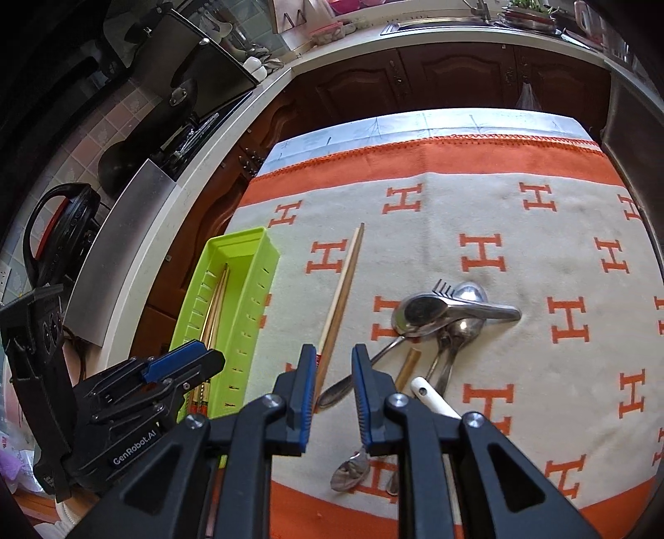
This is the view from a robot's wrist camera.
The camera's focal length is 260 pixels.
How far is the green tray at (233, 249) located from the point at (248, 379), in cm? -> ~18.9 centimeters.
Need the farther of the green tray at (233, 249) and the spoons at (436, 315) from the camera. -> The green tray.
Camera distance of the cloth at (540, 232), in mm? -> ~198 millimeters.
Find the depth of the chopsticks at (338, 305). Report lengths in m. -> ~0.257 meters.
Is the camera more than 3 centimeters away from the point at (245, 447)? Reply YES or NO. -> YES.
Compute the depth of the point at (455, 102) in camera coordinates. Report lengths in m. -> ~0.581 meters.
